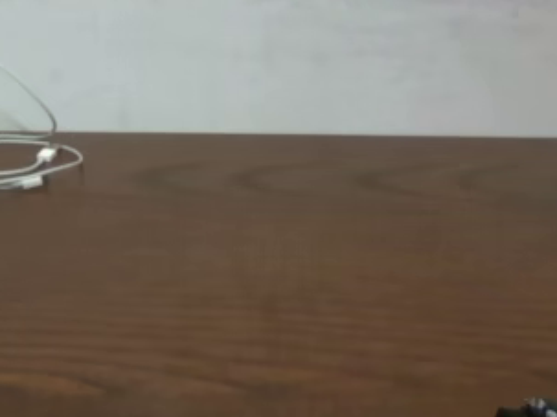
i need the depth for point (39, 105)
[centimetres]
57.7
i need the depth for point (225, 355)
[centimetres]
34.2
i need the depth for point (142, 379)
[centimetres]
31.9
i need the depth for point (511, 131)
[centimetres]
65.9
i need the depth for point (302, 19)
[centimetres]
57.3
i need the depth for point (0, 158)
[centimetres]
53.4
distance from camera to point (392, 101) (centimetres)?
62.5
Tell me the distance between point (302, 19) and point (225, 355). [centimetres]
35.4
